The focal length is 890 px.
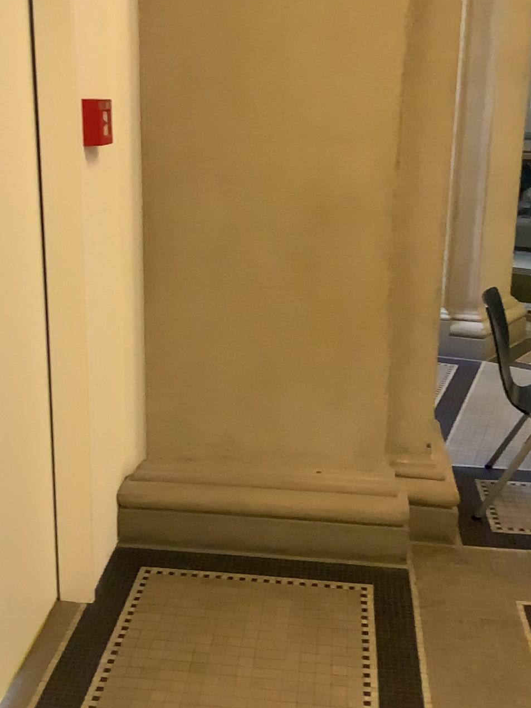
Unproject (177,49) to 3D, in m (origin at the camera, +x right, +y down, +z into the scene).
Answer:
(-0.28, -0.98, 2.79)

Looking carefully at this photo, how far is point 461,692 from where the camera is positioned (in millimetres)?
2473

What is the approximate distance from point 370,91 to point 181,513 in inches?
61.9

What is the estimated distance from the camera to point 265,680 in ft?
8.19

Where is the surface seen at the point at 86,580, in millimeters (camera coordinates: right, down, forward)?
(-595, 746, 2963)

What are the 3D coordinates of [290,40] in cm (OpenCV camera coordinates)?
(8, -98, 274)

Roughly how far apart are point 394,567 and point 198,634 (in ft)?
2.46

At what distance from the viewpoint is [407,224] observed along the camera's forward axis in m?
3.03

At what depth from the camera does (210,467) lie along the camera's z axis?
317cm

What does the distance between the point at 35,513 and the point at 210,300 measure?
2.97ft

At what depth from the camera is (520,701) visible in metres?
2.44

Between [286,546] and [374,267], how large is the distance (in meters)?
1.02

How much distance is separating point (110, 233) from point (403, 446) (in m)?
1.28

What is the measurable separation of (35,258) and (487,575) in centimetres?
180

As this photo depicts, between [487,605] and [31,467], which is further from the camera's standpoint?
[487,605]

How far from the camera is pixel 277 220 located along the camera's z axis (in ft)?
9.58

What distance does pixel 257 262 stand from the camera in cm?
297

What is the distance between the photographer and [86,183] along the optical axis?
272cm

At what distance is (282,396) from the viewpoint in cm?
309
